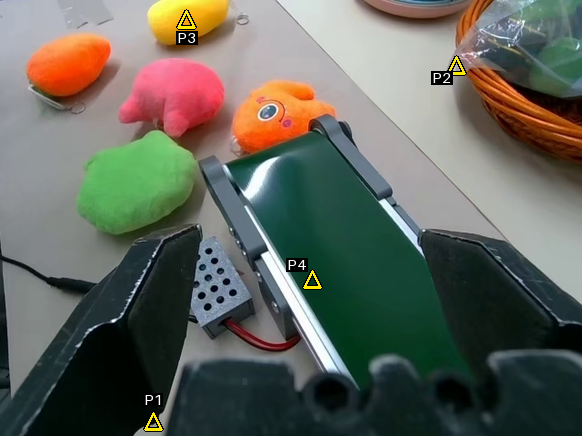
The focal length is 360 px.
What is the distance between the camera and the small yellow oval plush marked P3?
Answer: 42.7cm
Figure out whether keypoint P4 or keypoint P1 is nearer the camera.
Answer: keypoint P1
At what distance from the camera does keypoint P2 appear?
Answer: 33.1cm
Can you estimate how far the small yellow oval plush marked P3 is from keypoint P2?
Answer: 30.8cm
